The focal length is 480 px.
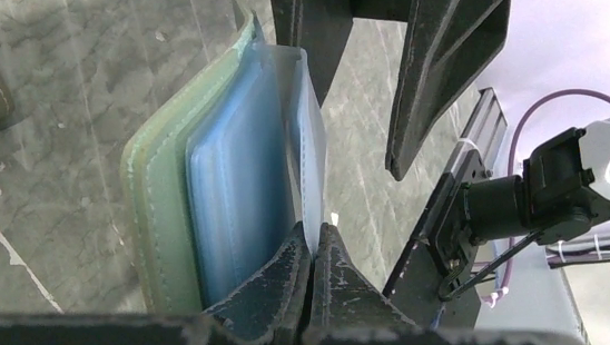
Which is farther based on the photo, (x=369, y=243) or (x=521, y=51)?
(x=521, y=51)

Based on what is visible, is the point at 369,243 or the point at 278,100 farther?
the point at 369,243

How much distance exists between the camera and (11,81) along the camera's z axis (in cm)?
19.2

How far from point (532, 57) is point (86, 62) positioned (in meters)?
0.62

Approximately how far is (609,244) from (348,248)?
58.0 cm

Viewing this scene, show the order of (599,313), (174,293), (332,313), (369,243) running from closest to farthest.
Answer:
(332,313) < (174,293) < (369,243) < (599,313)

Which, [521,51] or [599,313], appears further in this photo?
[599,313]

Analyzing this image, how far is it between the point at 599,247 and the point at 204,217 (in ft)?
2.55

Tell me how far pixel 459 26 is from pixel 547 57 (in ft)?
1.89

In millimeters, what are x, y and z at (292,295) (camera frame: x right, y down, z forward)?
(-2, 22, 88)

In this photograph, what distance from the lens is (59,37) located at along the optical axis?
210 millimetres

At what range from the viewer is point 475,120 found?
0.62 meters

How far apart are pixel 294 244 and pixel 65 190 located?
122 millimetres

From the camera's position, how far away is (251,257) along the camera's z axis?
133 millimetres

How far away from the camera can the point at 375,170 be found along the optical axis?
39.2 cm

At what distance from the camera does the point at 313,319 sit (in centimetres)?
7.7

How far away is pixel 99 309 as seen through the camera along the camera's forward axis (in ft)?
0.65

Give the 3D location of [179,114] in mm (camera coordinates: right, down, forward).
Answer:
(-32, -15, 128)

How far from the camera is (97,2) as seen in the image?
228 mm

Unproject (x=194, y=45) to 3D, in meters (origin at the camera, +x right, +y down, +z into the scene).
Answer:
(-0.060, -0.070, 0.268)

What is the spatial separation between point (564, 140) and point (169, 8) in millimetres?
351

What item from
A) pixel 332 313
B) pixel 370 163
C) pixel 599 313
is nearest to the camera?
pixel 332 313

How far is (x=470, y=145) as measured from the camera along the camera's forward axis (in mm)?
578
